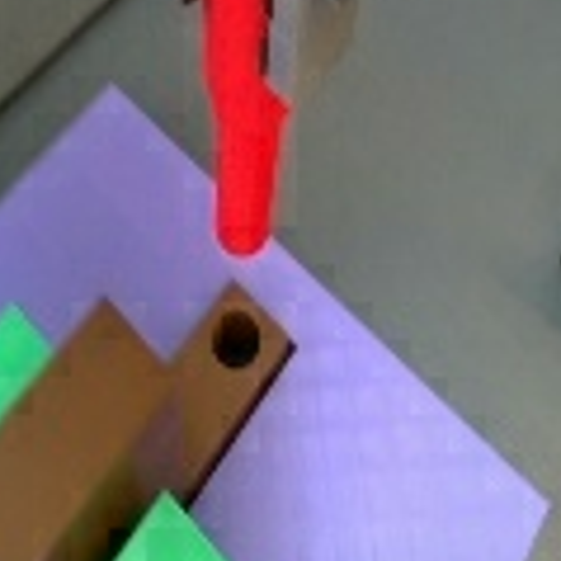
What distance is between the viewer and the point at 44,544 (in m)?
0.19

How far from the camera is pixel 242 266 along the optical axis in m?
0.31

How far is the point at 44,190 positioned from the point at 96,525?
14.7 cm

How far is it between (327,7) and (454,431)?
188 mm

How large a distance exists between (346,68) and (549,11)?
13.4cm

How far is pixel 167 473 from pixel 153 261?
9.1cm

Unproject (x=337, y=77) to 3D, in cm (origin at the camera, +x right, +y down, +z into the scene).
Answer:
(3.3, -8.9, 42.8)

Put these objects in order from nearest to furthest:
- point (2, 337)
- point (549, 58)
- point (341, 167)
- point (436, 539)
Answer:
point (2, 337) < point (436, 539) < point (341, 167) < point (549, 58)

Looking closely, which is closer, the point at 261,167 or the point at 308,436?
the point at 261,167

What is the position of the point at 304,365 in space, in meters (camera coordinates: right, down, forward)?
(0.009, 0.024, 0.299)

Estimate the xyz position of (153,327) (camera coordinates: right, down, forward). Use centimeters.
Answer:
(-5.2, 1.4, 29.9)

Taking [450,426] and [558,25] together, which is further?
[558,25]

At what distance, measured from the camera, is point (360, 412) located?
29.3cm

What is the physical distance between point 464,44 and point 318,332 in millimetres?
208

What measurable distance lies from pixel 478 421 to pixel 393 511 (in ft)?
0.29

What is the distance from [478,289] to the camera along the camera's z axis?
1.248 ft

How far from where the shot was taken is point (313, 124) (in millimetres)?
413

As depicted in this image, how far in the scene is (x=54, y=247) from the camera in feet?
1.01

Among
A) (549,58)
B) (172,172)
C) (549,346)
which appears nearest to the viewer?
(172,172)

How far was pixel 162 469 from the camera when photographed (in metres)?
0.23

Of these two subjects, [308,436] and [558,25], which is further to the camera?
[558,25]

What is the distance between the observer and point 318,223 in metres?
0.39

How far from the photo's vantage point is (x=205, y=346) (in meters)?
0.29
